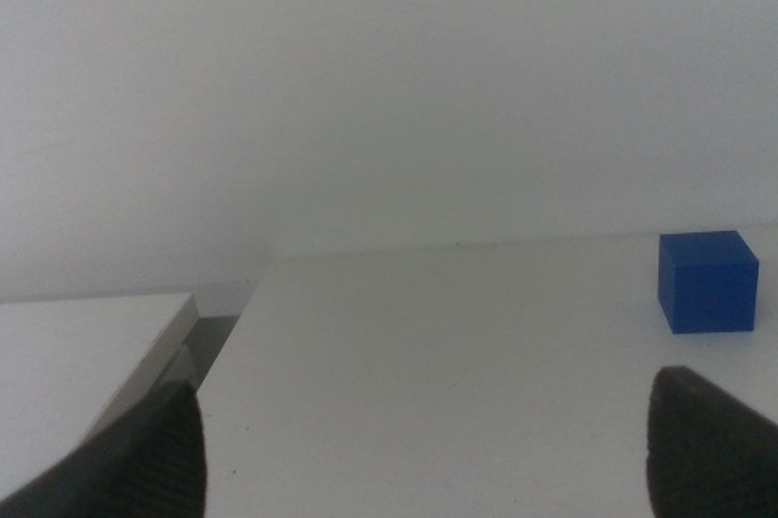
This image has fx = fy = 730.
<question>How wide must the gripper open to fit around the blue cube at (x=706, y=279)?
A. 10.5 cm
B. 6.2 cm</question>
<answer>B</answer>
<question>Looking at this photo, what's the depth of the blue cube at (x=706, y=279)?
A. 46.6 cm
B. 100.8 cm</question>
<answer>A</answer>
